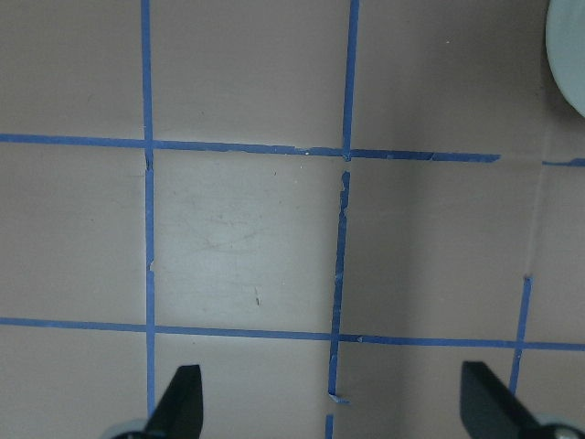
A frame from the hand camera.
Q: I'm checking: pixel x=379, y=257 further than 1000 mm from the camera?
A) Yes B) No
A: B) No
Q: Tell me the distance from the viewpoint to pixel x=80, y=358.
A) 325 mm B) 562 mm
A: B) 562 mm
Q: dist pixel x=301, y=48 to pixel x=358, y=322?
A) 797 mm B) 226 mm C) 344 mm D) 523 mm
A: C) 344 mm
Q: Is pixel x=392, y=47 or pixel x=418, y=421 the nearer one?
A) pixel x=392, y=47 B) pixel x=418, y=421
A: A) pixel x=392, y=47
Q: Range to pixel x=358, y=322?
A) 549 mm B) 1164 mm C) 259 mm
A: A) 549 mm
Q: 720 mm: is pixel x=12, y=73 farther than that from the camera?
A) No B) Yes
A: A) No
